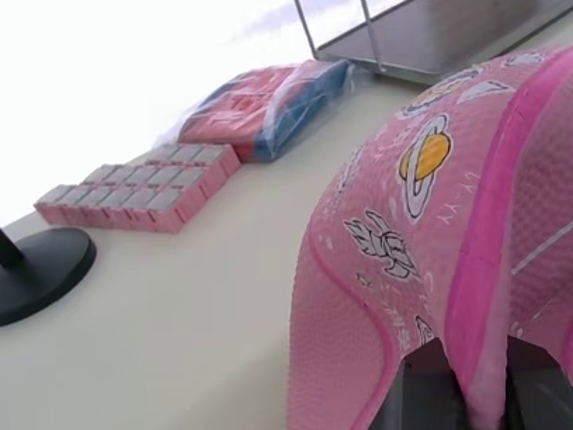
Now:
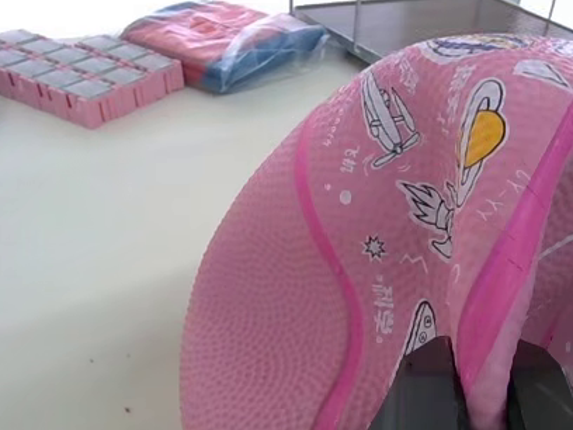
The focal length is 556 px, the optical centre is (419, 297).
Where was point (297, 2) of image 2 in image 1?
[317, 43]
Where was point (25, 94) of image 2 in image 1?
[119, 222]
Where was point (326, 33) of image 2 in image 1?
[350, 63]
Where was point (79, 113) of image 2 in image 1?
[162, 223]
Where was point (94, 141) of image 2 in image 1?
[180, 243]
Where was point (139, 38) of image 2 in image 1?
[192, 136]
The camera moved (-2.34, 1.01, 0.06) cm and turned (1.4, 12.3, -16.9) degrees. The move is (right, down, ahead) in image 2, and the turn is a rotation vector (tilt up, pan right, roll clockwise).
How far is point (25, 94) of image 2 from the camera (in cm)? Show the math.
Same point in image 1: (119, 222)
Lens distortion: too large to triangulate
Estimated depth ≈ 36.2 cm
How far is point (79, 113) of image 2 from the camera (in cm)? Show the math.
Same point in image 1: (162, 223)
Lens distortion: too large to triangulate
Estimated depth ≈ 35.5 cm
